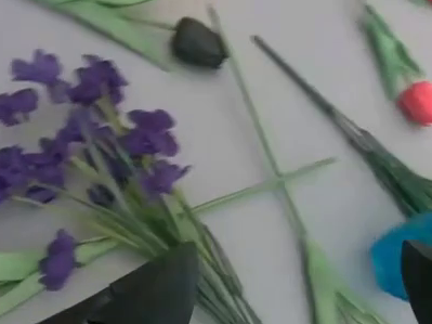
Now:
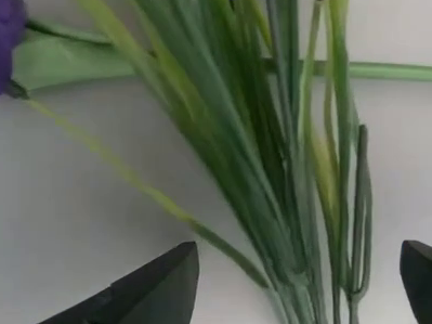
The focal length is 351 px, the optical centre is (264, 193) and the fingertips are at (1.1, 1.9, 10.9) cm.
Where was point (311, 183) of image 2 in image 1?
[199, 256]
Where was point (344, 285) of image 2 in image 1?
[236, 293]
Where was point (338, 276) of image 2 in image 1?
[230, 291]
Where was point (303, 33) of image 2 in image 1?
[170, 206]
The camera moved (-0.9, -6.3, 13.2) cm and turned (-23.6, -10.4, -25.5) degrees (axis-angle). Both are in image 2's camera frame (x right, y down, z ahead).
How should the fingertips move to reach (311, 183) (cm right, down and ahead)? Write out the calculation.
In image 1: (199, 256)
Lens distortion: small
Without the rotation = (199, 256) rotated by (23.6, 10.4, 25.5) degrees = (273, 93)
Disparity in y = 93 - 183 = -90 px
Pixels from centre = 93 - 193 = -100 px
Depth = (focal length * move down - pixels from centre * move ahead) / disparity = (351 * (-6.3) - (-100) * 13.2) / (-90) = (-2211.3 - (-1320)) / (-90) = -891.3 / (-90) = 9.9 cm
Right of the camera = (x - centre x) * depth / focal length = (311 - 264) * 9.9 / 351 = 1.3 cm
Down from the camera = (y - centre y) * depth / focal length = (183 - 193) * 9.9 / 351 = -0.3 cm
From the fingertips = (right, down, depth) - fingertips = (1.3, -0.3, 9.9) - (1.1, 1.9, 10.9) = (0.2, -2.2, -1.0) cm
Between the fingers? no
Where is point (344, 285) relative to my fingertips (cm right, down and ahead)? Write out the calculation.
In image 1: (236, 293)
Lens distortion: small
Without the rotation = (236, 293) rotated by (23.6, 10.4, 25.5) degrees = (291, 143)
Disparity in y = 143 - 285 = -142 px
Pixels from centre = 143 - 193 = -50 px
Depth = (focal length * move down - pixels from centre * move ahead) / disparity = (351 * (-6.3) - (-50) * 13.2) / (-142) = (-2211.3 - (-660)) / (-142) = -1551.3 / (-142) = 10.9 cm
Right of the camera = (x - centre x) * depth / focal length = (344 - 264) * 10.9 / 351 = 2.5 cm
Down from the camera = (y - centre y) * depth / focal length = (285 - 193) * 10.9 / 351 = 2.9 cm
From the fingertips = (right, down, depth) - fingertips = (2.5, 2.9, 10.9) - (1.1, 1.9, 10.9) = (1.4, 1.0, 0.0) cm
Between the fingers? yes
